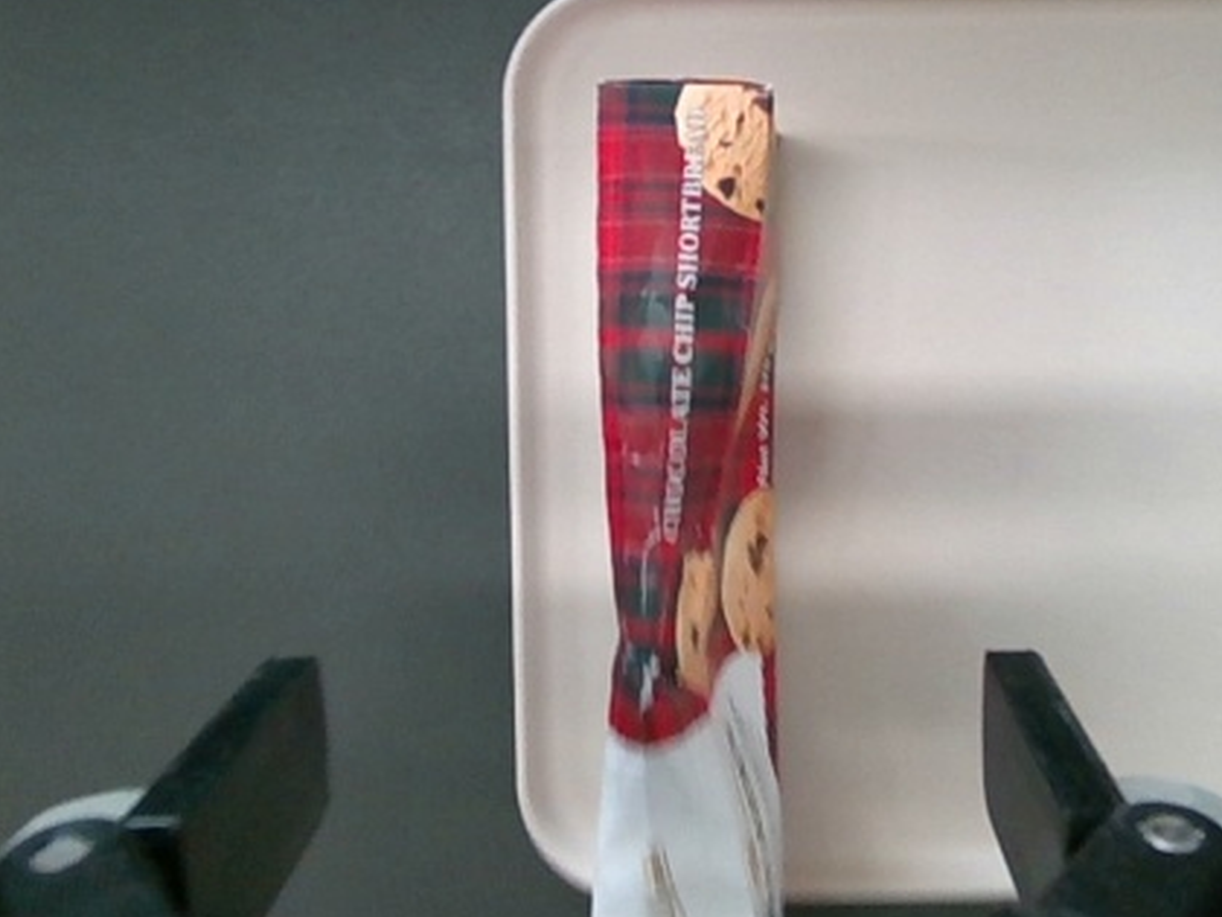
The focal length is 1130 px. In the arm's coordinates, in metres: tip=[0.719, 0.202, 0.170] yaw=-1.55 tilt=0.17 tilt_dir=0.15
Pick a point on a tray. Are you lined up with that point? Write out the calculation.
Tray: at (1217, 324)
Spot straight below the gripper: (678, 548)
Error right in the picture ≈ 0.151 m
Error up in the picture ≈ 0.043 m
Picture right, in the arm's axes = (cos(yaw), sin(yaw)) = (cos(-1.55), sin(-1.55)) = (0.021, -1.000)
Picture up, in the arm's axes = (-sin(yaw), cos(yaw)) = (1.000, 0.021)
Move = error right * picture right + error up * picture up = 0.151 * (0.021, -1.000) + 0.043 * (1.000, 0.021) = (0.046, -0.150) m
Target = tip + move = (0.719, 0.202) + (0.046, -0.150) = (0.765, 0.052) m
Distance to move = sqrt(0.046^2 + (-0.150)^2) = 0.157 m
Lined up (within 0.02 m)? 0.157 >= 0.02, so no
